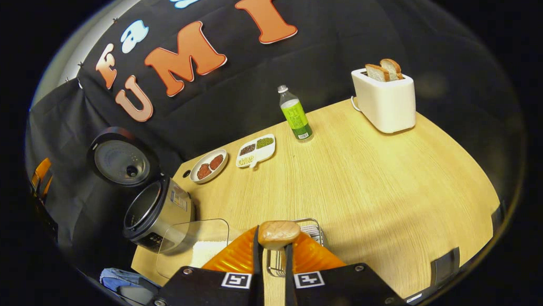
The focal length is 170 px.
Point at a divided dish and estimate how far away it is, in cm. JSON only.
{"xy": [256, 151], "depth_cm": 61.6}
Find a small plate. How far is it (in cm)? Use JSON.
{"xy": [209, 166], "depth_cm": 71.4}
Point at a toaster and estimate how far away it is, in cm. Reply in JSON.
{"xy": [384, 97], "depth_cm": 29.4}
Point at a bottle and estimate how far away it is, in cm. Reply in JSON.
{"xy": [294, 113], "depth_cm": 47.0}
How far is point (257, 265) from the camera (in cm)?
7.9
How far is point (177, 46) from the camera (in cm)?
51.5
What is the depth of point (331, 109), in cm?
63.5
